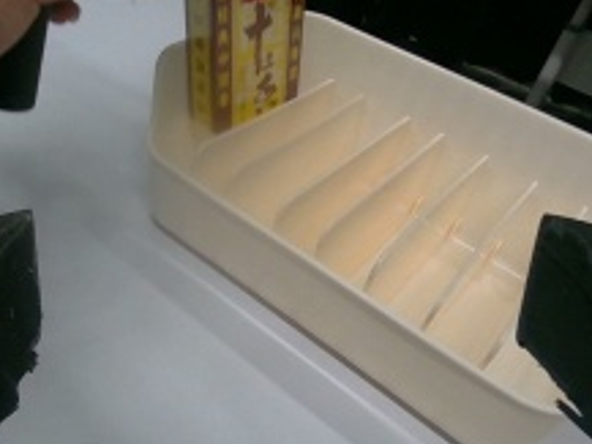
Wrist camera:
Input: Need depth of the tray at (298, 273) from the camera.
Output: It's 262 mm away.
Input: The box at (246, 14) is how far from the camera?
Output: 273 mm, roughly.
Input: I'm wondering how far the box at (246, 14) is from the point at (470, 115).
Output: Somewhere around 135 mm.
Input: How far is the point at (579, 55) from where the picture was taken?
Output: Roughly 1685 mm.
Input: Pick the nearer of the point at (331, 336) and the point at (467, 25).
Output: the point at (331, 336)
